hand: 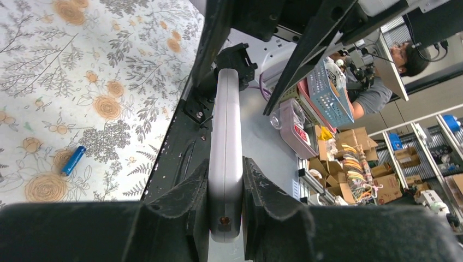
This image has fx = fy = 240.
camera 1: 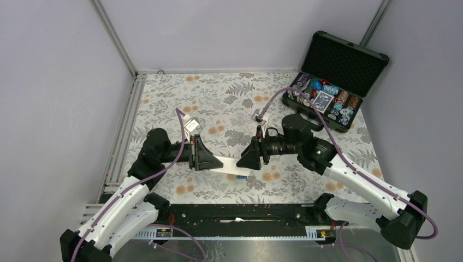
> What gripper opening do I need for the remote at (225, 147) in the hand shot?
Best guess: 0.016 m.
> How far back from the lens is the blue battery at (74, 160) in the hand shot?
Roughly 0.300 m from the viewpoint.
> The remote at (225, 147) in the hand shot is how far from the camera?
I'd estimate 0.121 m.
